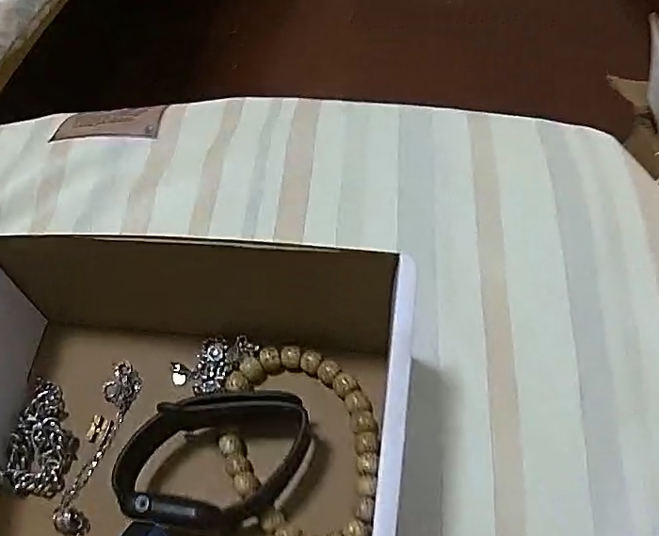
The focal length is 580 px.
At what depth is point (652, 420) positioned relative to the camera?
21.1 centimetres

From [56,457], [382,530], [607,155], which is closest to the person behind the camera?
[382,530]

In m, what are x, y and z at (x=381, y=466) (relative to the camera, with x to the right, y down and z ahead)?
(0.013, 0.052, 0.145)

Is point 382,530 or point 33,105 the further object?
point 33,105

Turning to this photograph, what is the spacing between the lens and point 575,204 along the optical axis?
0.889ft

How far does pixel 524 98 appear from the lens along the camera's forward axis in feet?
3.291

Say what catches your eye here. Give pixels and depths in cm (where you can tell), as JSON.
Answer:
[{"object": "open white cardboard box", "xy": [397, 438], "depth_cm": 14.8}, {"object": "wooden bead bracelet", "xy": [350, 428]}, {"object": "silver chain", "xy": [37, 444]}, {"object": "black wristband", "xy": [209, 457], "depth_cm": 22.0}]

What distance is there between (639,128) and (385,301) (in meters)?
0.643

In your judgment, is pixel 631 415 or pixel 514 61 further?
pixel 514 61

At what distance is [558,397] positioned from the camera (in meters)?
0.222

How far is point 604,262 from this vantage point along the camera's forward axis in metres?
0.252

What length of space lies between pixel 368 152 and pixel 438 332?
0.112m

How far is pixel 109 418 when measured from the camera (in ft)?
0.763

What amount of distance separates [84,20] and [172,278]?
1.373 metres

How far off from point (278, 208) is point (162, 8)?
1.218m

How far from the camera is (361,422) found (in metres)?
0.218

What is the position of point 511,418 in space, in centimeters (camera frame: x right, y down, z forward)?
(7.3, 6.0, 22.0)

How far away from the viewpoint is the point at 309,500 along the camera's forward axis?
207mm
